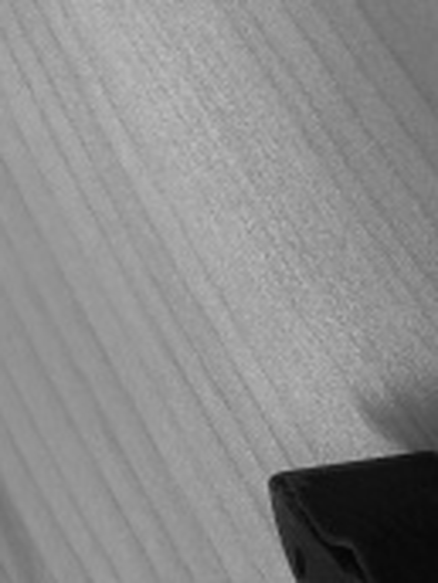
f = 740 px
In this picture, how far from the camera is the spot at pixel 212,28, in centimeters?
Its depth is about 10.9 cm.

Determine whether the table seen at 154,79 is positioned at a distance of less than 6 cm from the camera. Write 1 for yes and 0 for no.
0

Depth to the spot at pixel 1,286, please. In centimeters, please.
The camera is 13.5 cm from the spot at pixel 1,286.

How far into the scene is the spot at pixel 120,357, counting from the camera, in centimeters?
12.4 cm.

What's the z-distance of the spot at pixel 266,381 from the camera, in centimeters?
11.2 cm from the camera.

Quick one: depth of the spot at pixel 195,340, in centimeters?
11.7 cm from the camera.

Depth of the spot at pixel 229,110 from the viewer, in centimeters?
It's roughly 10.9 cm from the lens.

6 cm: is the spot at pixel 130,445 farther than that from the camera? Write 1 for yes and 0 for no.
1

